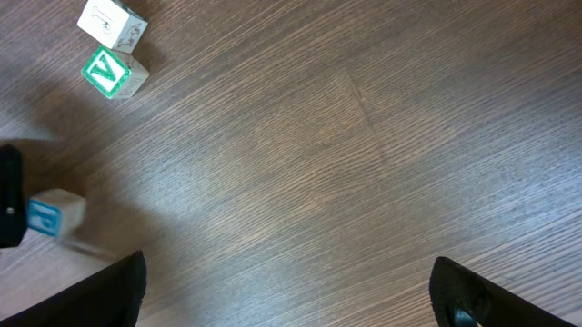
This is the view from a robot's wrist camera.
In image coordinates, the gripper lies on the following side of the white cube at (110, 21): right.
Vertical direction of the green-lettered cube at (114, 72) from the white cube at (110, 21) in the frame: down
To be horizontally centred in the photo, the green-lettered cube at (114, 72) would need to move right.
